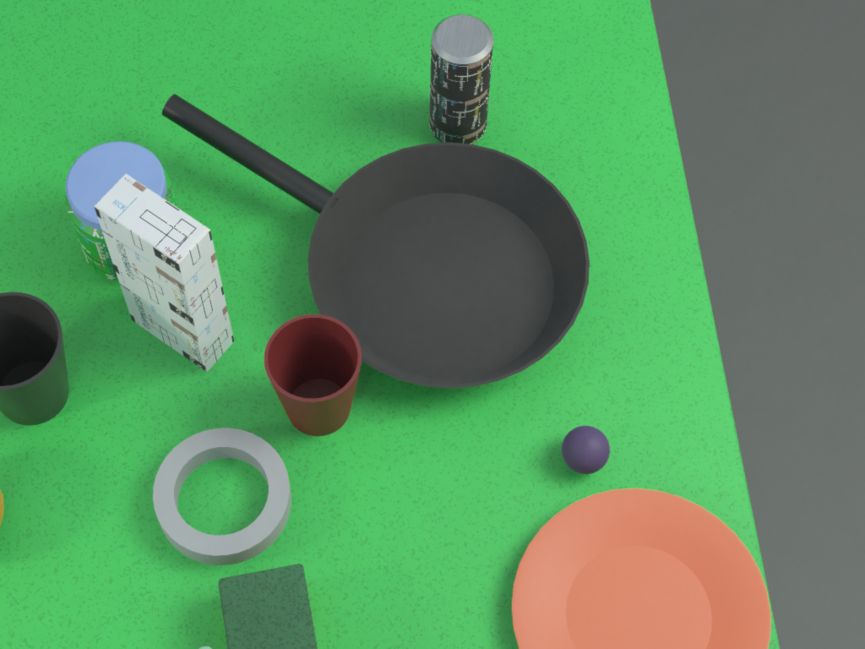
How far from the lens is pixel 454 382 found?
4.303 ft

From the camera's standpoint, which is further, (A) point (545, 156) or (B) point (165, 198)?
(A) point (545, 156)

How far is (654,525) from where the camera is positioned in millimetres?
1276

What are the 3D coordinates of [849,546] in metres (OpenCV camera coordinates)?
(0.538, 0.286, 2.040)

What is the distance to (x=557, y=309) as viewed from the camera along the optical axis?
136.0 centimetres

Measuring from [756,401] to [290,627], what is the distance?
1.085 m

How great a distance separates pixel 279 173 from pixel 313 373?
18.1cm

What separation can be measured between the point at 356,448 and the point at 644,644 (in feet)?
0.929

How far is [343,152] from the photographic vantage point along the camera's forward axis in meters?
1.448

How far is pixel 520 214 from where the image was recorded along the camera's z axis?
141.2 cm

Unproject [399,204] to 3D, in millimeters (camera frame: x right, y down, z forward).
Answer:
(-30, -107, 1419)

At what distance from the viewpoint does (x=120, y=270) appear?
127.9 cm

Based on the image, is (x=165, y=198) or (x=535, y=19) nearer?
(x=165, y=198)

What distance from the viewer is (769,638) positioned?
1.227 m

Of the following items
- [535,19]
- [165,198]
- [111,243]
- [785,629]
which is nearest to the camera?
[111,243]

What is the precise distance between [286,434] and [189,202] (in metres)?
0.246

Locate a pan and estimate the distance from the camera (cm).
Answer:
(433, 255), 139.5 cm

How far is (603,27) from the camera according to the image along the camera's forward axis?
151.8cm
